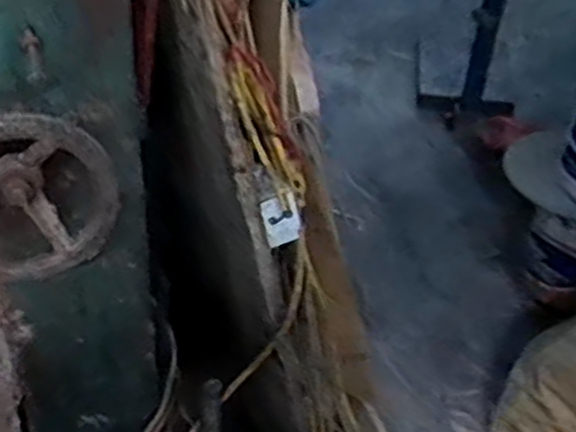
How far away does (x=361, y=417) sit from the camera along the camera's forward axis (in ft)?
5.661

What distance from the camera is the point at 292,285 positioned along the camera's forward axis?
846 mm

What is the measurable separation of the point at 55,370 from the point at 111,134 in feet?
1.027

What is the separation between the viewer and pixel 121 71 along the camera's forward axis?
0.655m

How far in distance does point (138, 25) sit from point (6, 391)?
38.0 cm

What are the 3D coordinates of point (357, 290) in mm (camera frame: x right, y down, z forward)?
(166, 186, 2015)

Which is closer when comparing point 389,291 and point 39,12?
point 39,12

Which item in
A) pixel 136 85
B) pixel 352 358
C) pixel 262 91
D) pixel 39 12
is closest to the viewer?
pixel 39 12

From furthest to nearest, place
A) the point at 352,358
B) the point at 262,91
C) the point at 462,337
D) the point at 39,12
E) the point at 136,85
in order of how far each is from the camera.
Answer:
1. the point at 462,337
2. the point at 352,358
3. the point at 262,91
4. the point at 136,85
5. the point at 39,12

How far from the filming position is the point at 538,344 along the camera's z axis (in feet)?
5.861

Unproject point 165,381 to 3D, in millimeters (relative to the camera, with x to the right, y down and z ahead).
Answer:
(-154, 207, 963)

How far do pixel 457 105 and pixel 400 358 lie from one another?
1224 millimetres

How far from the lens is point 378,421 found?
5.723ft

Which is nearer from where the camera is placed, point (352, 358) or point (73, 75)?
point (73, 75)

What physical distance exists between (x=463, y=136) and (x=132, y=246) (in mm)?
2233

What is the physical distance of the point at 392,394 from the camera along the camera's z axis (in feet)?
5.814

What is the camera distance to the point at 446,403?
71.22 inches

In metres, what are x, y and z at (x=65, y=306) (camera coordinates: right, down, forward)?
(-0.233, 0.095, 0.796)

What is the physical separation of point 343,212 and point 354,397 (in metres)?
0.694

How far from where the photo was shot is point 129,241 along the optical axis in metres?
0.779

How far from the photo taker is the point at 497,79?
2737mm

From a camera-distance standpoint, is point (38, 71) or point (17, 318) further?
point (17, 318)

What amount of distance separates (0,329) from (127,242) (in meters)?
0.168
